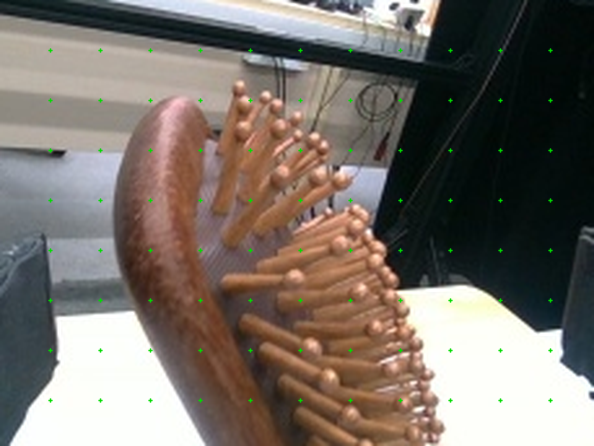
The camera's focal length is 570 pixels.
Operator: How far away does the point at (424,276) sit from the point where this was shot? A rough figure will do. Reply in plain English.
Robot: The camera sees the point at (424,276) at a depth of 1.5 meters.
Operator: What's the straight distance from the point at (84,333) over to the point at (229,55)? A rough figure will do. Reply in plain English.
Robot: Measured point to point, the point at (84,333) and the point at (229,55) are 1.1 meters apart.
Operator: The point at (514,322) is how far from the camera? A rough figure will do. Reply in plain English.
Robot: The estimated depth of the point at (514,322) from the camera is 0.5 meters.
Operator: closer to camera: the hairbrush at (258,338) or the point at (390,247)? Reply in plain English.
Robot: Between the hairbrush at (258,338) and the point at (390,247), the one that comes first in depth is the hairbrush at (258,338).
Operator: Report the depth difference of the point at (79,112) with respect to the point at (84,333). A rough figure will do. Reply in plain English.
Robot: The camera's distance to the point at (79,112) is greater than its distance to the point at (84,333) by 0.9 meters.
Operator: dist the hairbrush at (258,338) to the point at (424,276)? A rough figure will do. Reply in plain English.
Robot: The actual distance between the hairbrush at (258,338) and the point at (424,276) is close to 1.5 meters.
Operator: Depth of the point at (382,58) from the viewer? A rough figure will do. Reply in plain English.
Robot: Seen from the camera, the point at (382,58) lies at a depth of 1.2 meters.
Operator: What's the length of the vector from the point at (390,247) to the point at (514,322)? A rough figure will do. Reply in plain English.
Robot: From the point at (390,247) to the point at (514,322) it is 1.0 meters.
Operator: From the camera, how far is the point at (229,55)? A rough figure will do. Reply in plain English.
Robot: The distance from the camera to the point at (229,55) is 1.3 meters.
